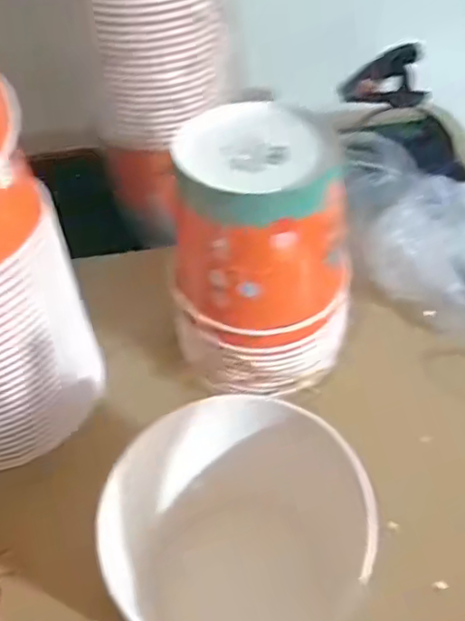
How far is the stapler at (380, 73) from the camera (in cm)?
79.4
